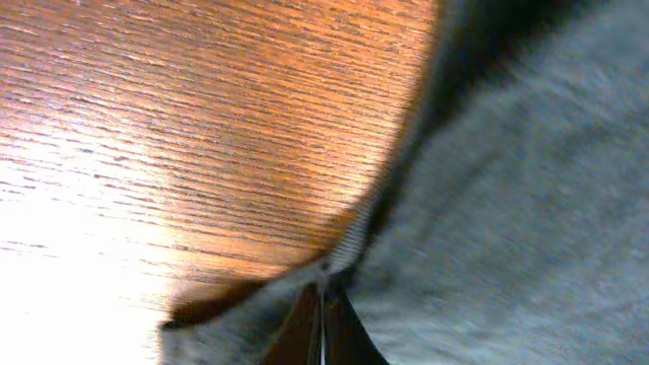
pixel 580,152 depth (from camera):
90 mm
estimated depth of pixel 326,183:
90 mm
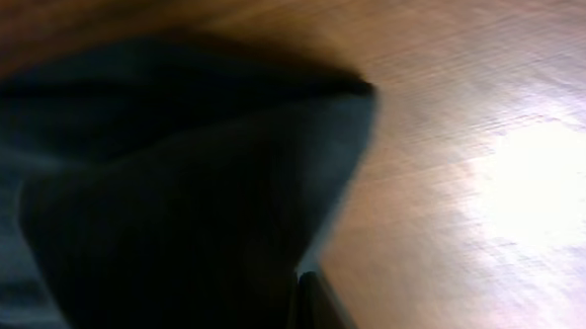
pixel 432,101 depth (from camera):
115 mm
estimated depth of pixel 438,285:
152 mm
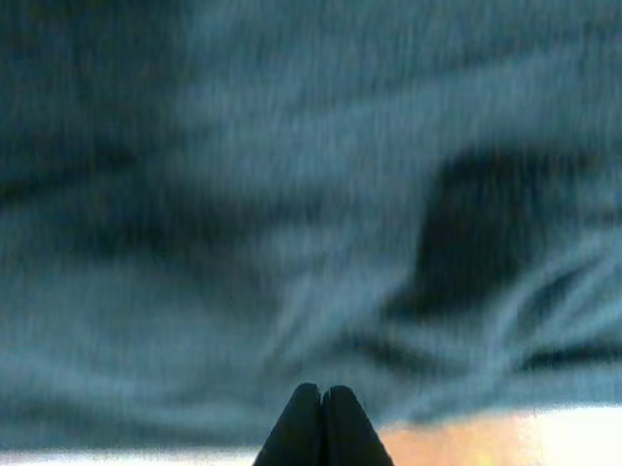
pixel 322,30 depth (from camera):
82 mm
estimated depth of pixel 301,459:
64 mm
